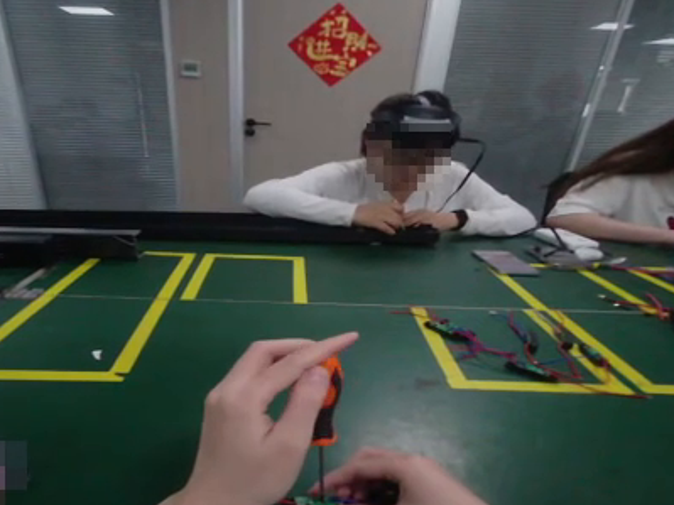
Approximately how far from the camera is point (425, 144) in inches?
49.81

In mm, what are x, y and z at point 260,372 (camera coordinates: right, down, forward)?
(-42, 87, 271)

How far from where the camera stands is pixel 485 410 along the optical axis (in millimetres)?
532

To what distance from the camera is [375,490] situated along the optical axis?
35.8 cm

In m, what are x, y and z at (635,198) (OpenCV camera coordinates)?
(0.791, -0.180, 1.524)

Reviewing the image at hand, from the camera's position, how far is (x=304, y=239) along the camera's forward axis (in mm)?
1346

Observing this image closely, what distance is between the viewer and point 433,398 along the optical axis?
0.534m

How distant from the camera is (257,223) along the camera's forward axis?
146.2 centimetres

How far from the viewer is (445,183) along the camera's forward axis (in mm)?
1349

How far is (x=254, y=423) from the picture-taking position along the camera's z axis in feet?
0.821

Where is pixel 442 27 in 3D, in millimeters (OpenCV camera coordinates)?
(527, -1533, 3038)

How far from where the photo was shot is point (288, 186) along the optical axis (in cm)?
127.9
